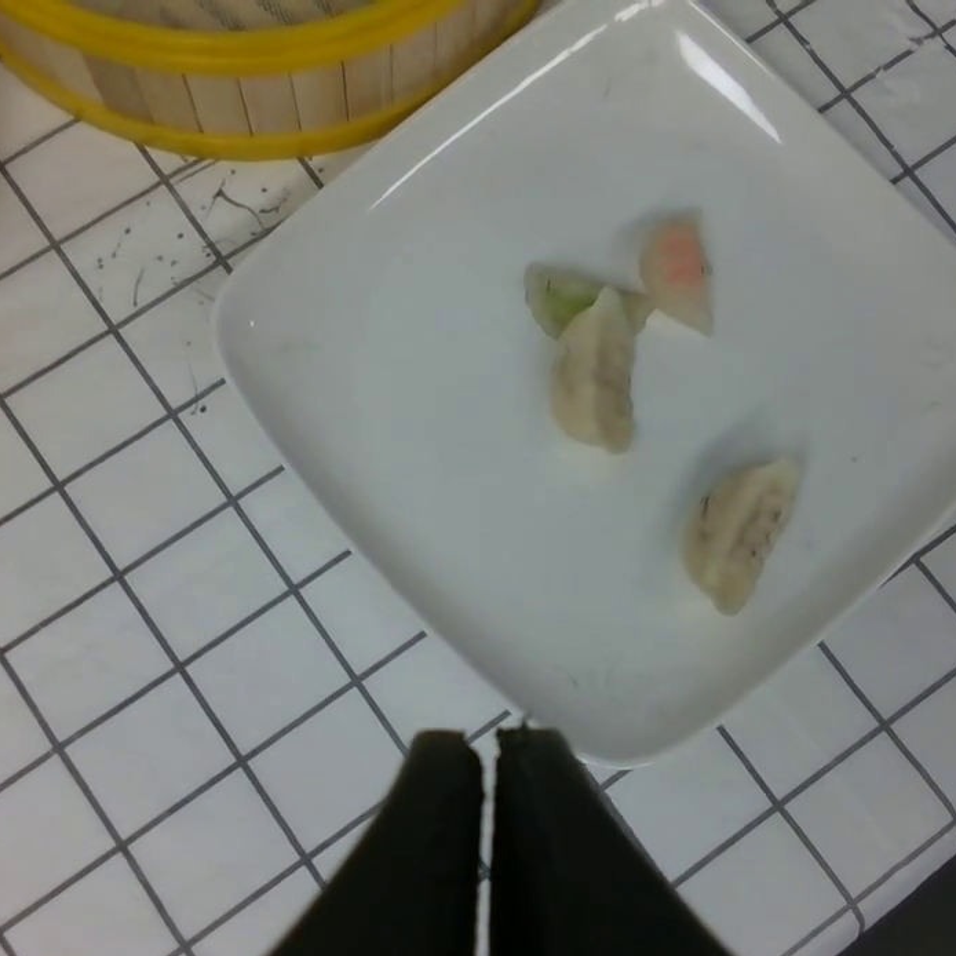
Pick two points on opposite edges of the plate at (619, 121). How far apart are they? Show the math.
Actual span ~ 23.5 cm
Edges: (402, 126), (850, 608)
Span in pixels = sqrt((850 - 402)**2 + (608 - 126)**2) = 658 px
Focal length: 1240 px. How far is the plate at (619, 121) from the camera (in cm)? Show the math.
Distance from the camera = focal length * actual span / span in pixels = 1240 * 23.5 / 658 = 44.3 cm
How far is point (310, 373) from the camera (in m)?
0.446
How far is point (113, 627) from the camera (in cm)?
43.3
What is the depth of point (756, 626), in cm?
43.4
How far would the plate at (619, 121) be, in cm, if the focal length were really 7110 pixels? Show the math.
Distance from the camera = focal length * actual span / span in pixels = 7110 * 23.5 / 658 = 253.9 cm
